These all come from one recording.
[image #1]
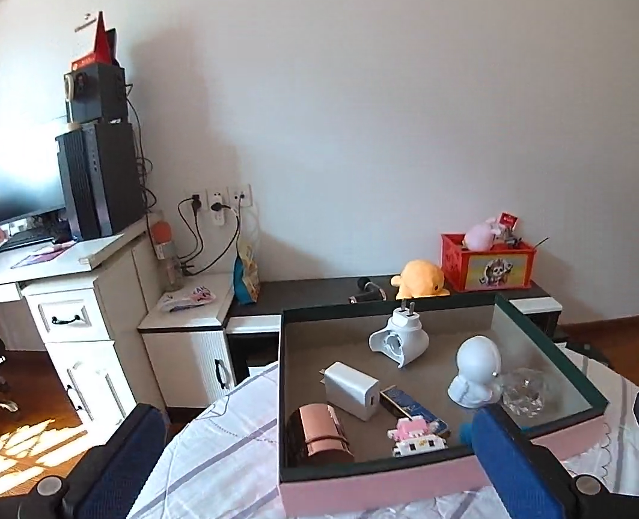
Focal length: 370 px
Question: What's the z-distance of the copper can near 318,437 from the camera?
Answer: ~253 millimeters

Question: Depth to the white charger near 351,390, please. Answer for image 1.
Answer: ~317 millimeters

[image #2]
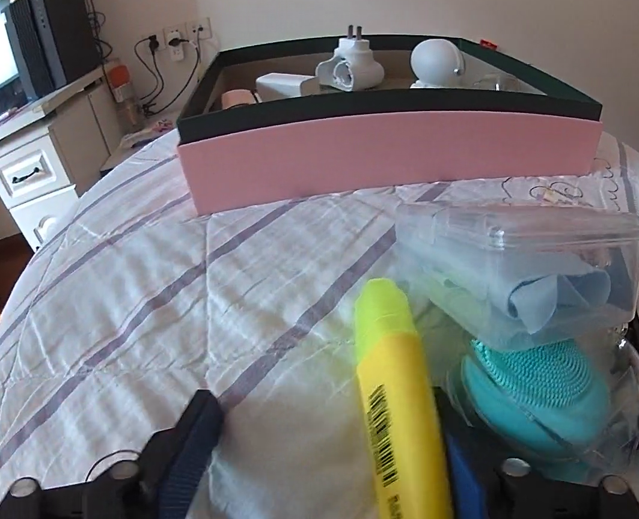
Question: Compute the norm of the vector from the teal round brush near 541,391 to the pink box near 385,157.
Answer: ~154 millimeters

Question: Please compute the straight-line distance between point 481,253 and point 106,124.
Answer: ~1292 millimeters

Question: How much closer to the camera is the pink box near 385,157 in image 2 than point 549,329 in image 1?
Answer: 957 millimeters

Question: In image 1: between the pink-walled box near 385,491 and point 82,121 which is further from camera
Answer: point 82,121

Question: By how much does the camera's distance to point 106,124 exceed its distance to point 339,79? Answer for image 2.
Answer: ~688 millimeters

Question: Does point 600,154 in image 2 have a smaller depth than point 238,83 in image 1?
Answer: yep

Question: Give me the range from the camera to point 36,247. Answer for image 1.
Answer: ~1085 millimeters

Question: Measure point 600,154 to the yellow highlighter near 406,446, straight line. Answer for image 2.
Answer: ~316 millimeters

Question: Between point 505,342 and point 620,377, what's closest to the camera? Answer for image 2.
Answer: point 505,342

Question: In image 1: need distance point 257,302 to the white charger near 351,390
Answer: ~1007 millimeters

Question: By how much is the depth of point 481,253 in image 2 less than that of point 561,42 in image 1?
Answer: 1091 millimeters

